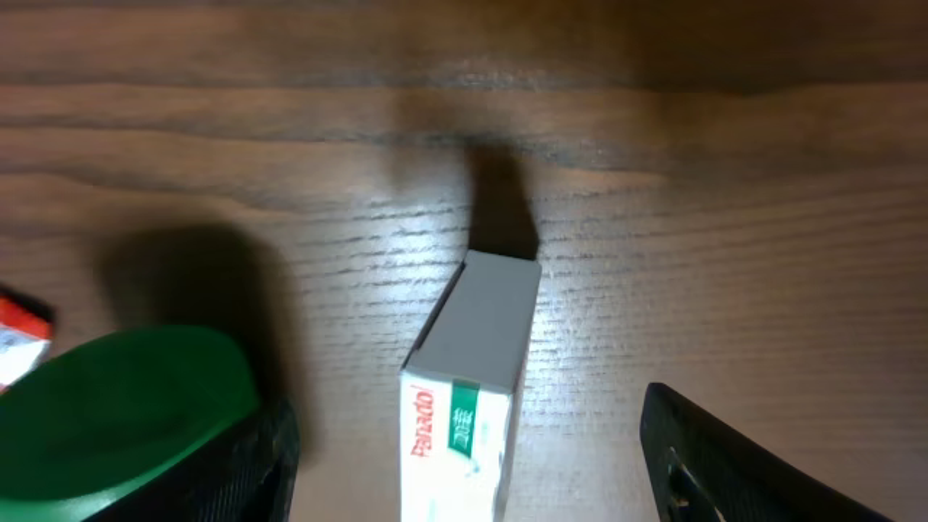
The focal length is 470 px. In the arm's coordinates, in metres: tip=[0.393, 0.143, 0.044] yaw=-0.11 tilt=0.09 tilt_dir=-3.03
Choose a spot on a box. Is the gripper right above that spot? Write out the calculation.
Box: at (466, 361)
Going straight down, the gripper lands at: (458, 431)
Error right in the image ≈ 0.001 m
Error up in the image ≈ 0.013 m
Image right, in the arm's axes = (cos(yaw), sin(yaw)) = (cos(-0.11), sin(-0.11)) = (0.994, -0.110)
Image up, in the arm's axes = (-sin(yaw), cos(yaw)) = (0.110, 0.994)
Move = error right × image right + error up × image up = 0.001 × (0.994, -0.110) + 0.013 × (0.110, 0.994) = (0.002, 0.013) m
New position = tip + move = (0.393, 0.143) + (0.002, 0.013) = (0.395, 0.156) m
Length of the move = √(0.002² + 0.013²) = 0.013 m
Lined up (within 0.02 m)? 0.013 < 0.02, so yes
